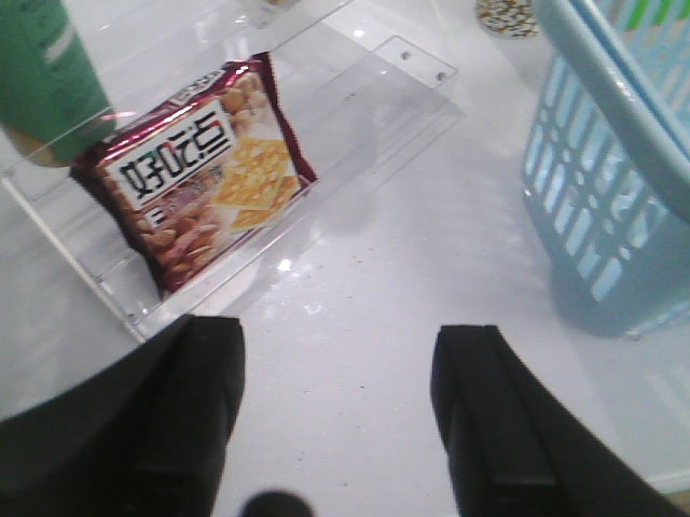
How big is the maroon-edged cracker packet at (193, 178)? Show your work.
Actual span ≈ 13.9 cm
Endpoints: (120, 228), (284, 116)
Span in pixels = √((284 - 120)² + (228 - 116)²) = 199 px
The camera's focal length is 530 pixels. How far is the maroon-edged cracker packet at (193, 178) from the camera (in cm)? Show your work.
Depth = focal length · actual span / span in pixels = 530 · 13.9 / 199 = 37.0 cm
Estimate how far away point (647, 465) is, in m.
0.332
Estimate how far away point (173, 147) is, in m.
0.334
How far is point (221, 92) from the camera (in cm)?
34.5
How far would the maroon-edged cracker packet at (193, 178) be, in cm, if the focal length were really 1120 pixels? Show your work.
Depth = focal length · actual span / span in pixels = 1120 · 13.9 / 199 = 78.2 cm
